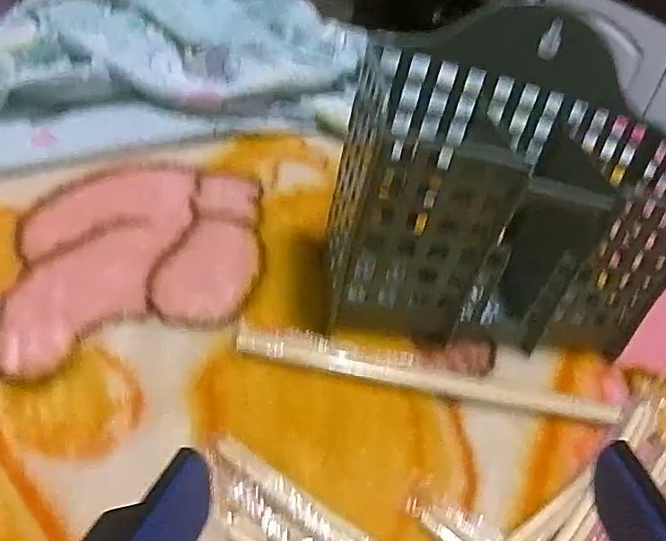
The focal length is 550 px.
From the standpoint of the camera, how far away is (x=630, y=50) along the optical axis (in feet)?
3.932

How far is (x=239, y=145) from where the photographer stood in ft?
1.219

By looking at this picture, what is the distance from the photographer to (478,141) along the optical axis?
0.827 feet

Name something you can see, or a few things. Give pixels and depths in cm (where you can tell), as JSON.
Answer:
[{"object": "dark green mesh utensil basket", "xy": [512, 212]}, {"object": "crumpled light blue cloth", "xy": [109, 59], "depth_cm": 35.8}]

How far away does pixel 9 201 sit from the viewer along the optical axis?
282mm

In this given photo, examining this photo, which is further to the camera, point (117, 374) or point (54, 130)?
point (54, 130)

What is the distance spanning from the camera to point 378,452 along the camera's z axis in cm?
21.5

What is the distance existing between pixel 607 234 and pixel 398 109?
11.4 centimetres

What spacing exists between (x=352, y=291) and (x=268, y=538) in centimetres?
11.5

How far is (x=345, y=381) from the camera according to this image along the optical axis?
0.785 feet

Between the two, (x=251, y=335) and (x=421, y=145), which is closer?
(x=421, y=145)

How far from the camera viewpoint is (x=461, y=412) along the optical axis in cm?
23.8

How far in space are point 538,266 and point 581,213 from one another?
0.122 ft

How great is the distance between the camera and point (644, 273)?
0.803 ft

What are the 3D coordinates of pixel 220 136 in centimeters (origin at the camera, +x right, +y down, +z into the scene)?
(-8.0, -9.4, 37.6)

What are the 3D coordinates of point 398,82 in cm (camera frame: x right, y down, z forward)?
(3.0, -9.0, 25.1)

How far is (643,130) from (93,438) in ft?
1.021
